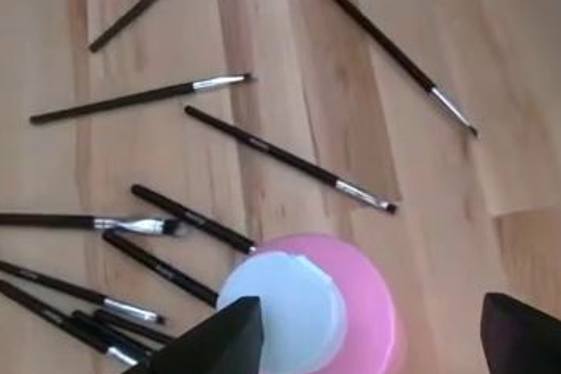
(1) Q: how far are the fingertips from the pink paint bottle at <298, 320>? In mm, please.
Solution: about 19 mm
